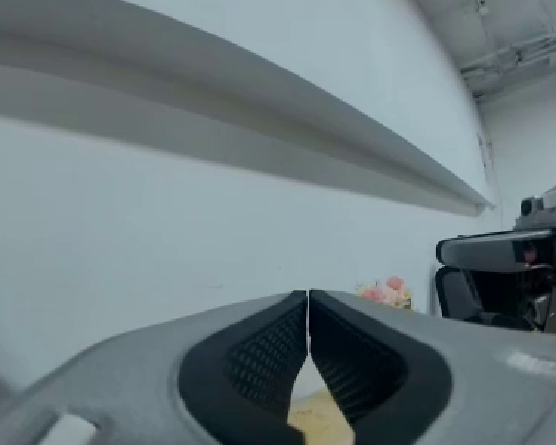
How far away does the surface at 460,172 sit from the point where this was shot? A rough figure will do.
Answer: 1.03 m
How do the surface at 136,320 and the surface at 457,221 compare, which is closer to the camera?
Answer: the surface at 136,320
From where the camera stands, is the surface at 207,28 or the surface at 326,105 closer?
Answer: the surface at 207,28
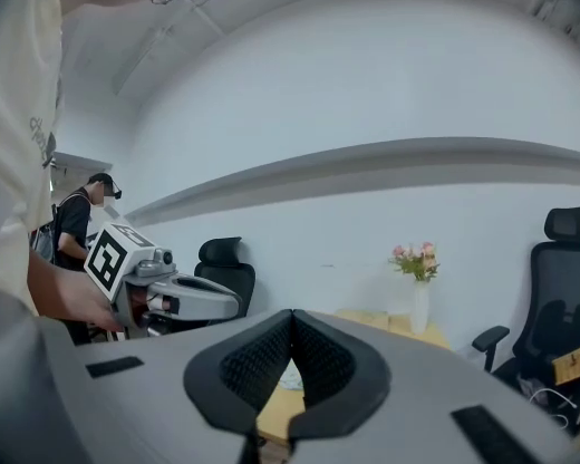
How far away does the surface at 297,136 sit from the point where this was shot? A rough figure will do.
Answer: 0.72 m
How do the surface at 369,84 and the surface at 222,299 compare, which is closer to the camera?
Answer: the surface at 222,299
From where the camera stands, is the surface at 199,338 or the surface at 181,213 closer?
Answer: the surface at 199,338
